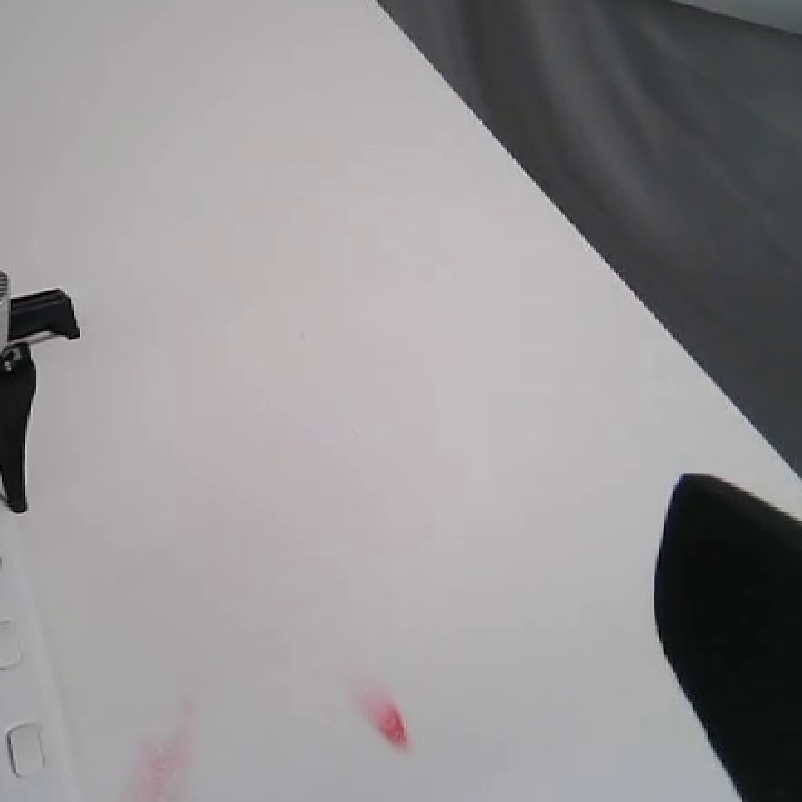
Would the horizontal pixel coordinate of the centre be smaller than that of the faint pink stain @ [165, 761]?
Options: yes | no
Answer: no
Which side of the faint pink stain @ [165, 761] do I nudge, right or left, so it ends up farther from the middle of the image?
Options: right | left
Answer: right
